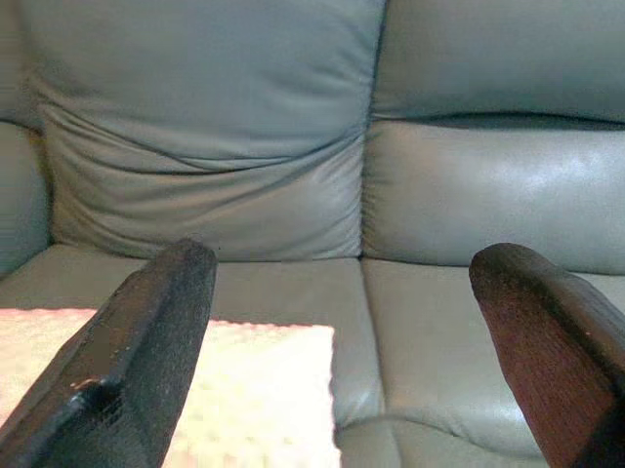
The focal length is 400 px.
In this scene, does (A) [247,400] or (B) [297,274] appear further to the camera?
(B) [297,274]

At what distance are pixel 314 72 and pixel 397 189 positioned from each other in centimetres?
21.9

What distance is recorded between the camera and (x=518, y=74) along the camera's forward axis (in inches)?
22.17

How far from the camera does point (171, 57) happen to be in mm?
503

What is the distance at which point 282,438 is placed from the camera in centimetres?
31.4

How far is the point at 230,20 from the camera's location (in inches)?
19.29

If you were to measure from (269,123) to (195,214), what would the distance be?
170mm

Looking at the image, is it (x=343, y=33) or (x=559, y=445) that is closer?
(x=559, y=445)

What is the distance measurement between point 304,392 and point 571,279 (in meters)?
0.31

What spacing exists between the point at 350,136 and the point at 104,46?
0.36 meters

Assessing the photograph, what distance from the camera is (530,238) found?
2.063ft

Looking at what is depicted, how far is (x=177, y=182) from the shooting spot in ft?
1.85

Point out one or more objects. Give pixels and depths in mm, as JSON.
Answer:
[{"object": "pillow", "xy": [245, 391], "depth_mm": 337}]

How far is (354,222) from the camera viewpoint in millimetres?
645

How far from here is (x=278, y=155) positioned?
0.58 m

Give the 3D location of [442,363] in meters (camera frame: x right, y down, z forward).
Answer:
(0.161, 0.166, 0.494)

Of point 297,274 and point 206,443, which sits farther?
point 297,274

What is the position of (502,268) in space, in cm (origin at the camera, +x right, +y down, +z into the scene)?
(4.2, 0.8, 8.8)
